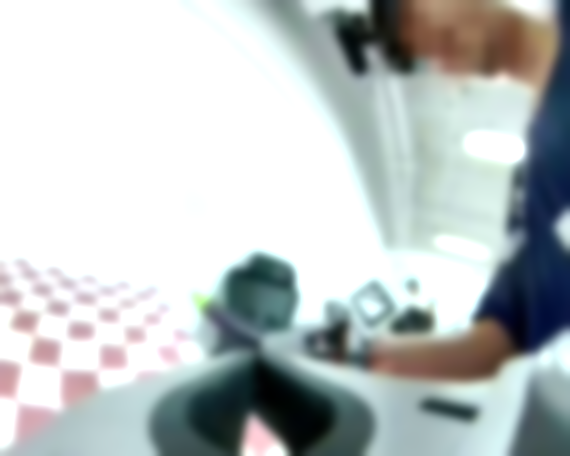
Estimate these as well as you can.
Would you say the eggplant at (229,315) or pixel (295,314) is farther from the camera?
pixel (295,314)
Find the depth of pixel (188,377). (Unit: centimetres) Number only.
5.3
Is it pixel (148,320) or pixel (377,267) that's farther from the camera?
pixel (377,267)
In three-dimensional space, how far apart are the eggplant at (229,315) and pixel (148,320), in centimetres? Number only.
39.9
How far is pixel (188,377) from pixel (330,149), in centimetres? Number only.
180.5
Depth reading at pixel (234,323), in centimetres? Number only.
22.8
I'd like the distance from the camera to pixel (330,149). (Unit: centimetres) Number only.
162.5
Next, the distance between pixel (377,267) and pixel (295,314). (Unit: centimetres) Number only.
310.8
